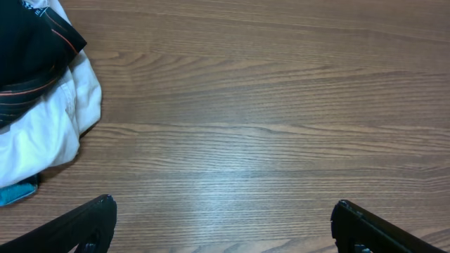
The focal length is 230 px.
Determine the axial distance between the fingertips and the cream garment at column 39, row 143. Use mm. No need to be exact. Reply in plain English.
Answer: About 135 mm.
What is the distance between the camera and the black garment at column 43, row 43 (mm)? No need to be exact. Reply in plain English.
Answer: About 228 mm from the camera.
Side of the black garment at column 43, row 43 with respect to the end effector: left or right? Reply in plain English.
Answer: Confirmed: left.
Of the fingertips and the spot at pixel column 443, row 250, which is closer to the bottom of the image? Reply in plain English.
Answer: The spot at pixel column 443, row 250 is closer to the bottom edge than the fingertips.
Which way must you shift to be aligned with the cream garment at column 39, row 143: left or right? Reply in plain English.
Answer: I'm going with left.
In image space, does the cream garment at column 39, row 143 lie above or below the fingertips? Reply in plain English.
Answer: The cream garment at column 39, row 143 appears above the fingertips in the image.
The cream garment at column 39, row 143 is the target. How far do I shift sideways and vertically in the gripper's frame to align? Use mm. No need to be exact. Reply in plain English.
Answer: Move the gripper 196 mm left and 48 mm down.
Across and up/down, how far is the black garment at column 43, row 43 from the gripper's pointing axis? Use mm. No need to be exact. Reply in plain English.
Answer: The sideways and vertical offset from the gripper's axis to the black garment at column 43, row 43 is 184 mm left and 48 mm up.
